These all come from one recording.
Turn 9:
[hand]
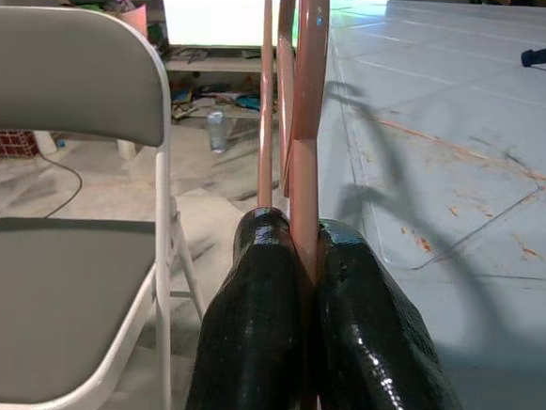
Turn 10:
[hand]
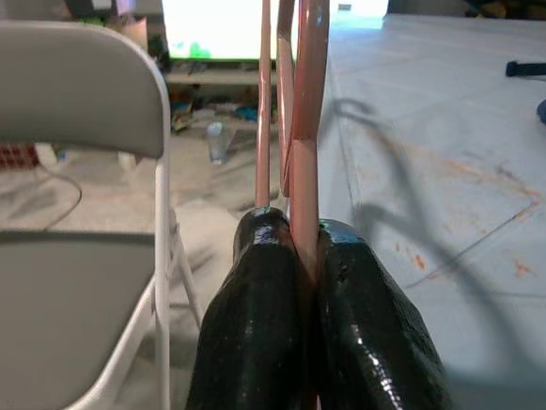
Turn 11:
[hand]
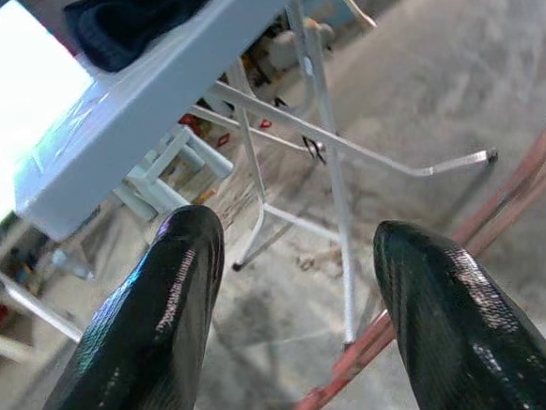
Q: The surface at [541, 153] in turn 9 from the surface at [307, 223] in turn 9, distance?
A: about 20.8 centimetres
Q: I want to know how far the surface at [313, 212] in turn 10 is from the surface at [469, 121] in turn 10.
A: about 27.1 centimetres
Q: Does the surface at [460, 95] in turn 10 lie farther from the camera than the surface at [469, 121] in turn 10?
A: yes
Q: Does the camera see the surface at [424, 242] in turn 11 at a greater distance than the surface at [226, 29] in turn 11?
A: no
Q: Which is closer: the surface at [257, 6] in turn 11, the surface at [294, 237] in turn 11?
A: the surface at [257, 6] in turn 11
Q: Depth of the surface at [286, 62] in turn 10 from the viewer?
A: about 13.7 centimetres
